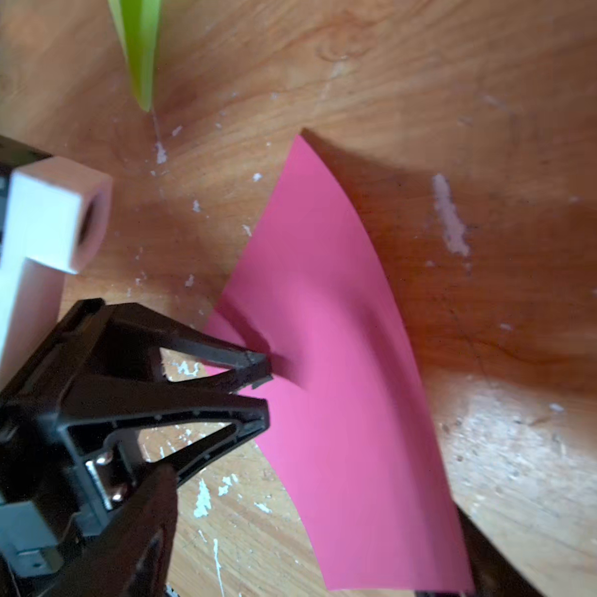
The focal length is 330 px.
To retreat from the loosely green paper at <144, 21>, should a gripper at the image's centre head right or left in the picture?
right
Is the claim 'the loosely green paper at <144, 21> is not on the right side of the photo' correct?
yes
